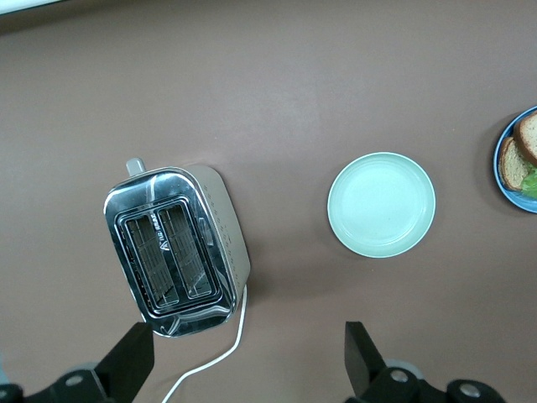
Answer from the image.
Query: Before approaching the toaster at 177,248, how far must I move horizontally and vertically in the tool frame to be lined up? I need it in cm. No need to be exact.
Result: left by 13 cm and down by 3 cm
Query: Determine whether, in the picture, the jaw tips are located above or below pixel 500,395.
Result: above
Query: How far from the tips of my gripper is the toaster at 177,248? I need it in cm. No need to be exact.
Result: 34 cm
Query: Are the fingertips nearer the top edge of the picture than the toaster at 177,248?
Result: no
